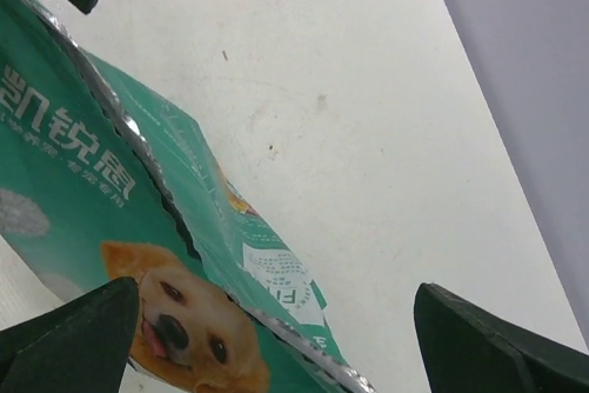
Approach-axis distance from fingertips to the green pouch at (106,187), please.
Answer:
5.6 centimeters
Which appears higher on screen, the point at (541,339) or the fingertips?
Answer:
The fingertips
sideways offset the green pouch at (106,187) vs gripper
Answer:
Left: 7.2 centimeters
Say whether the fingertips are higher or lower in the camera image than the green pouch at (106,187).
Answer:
Lower
